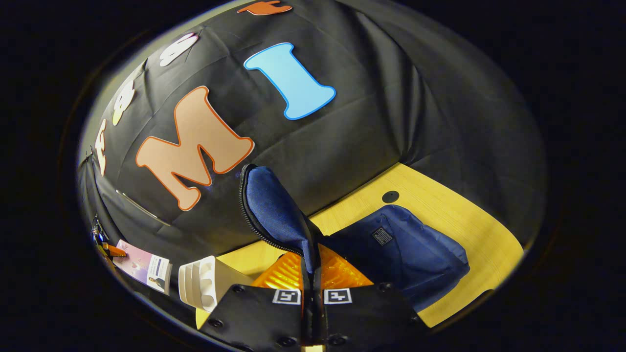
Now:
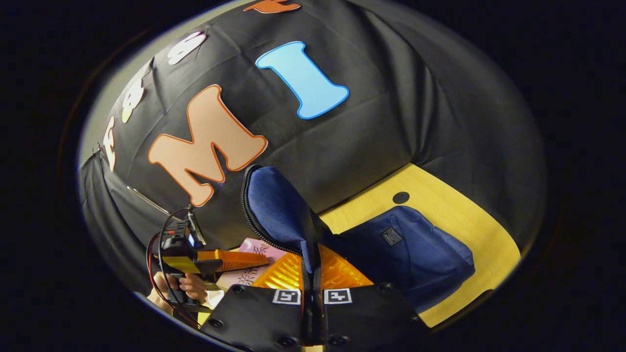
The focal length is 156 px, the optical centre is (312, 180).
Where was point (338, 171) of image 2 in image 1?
[326, 172]
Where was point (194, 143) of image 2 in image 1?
[180, 145]
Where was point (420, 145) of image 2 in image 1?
[408, 145]
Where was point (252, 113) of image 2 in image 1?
[238, 114]
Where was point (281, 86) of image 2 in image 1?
[269, 87]
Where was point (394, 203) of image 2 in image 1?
[383, 202]
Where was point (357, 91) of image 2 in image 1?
[344, 91]
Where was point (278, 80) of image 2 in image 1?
[265, 81]
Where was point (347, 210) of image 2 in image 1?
[337, 212]
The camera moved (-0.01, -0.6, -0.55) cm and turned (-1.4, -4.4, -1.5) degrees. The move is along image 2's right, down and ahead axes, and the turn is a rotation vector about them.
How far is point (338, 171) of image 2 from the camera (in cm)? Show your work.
Same point in image 1: (326, 172)
Lens distortion: small
With the camera's turn undone = (326, 172) rotated by (1.4, 4.4, 1.5) degrees = (338, 169)
Disparity in y = 169 - 171 = -2 px, too small to triangulate
Depth ~ 45.0 cm
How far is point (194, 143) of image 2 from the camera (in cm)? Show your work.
Same point in image 1: (180, 145)
Lens distortion: too large to triangulate
Depth ~ 33.2 cm
